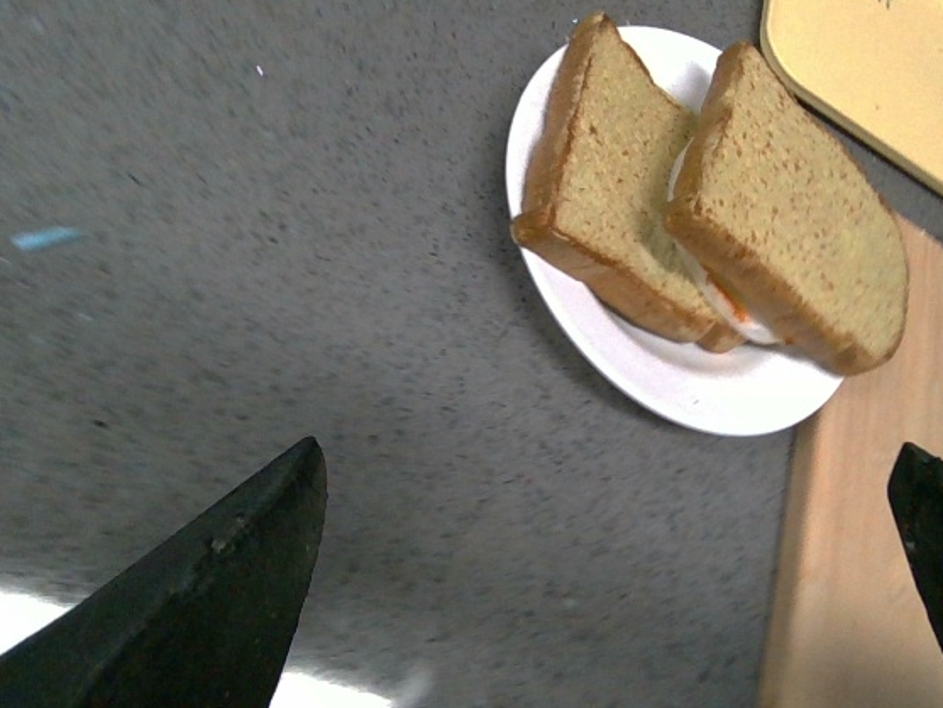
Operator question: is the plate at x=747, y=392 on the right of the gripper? yes
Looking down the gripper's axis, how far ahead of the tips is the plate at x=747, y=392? About 172 mm.
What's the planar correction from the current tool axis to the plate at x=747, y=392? 82 mm right and 103 mm down.
